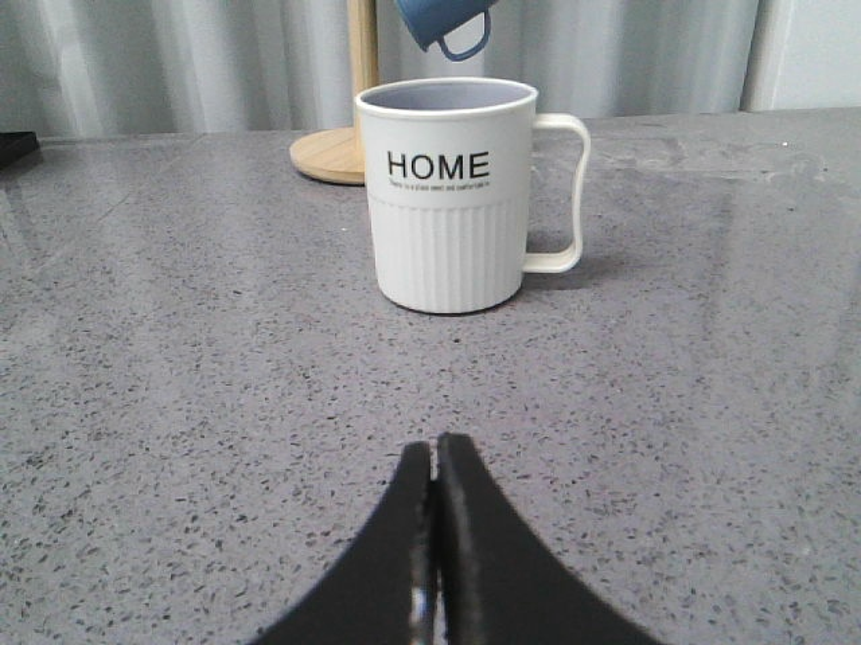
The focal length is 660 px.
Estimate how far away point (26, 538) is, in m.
0.197
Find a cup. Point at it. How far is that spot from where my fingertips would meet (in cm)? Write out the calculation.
Where the fingertips would meet: pixel (439, 487), depth ~ 11.7 cm
Cup: pixel (447, 141), depth ~ 26.0 cm
Ahead = object depth - fingertip depth = 26.0 - 11.7 = 14.3 cm
Right of the fingertips ~ 0.4 cm
Down from the fingertips ~ -9.8 cm
Total distance = sqrt(ahead**2 + right**2 + down**2) = sqrt(14.3**2 + 0.4**2 + (-9.8)**2) = 17.3 cm
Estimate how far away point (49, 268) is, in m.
0.371
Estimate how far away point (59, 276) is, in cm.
35.9
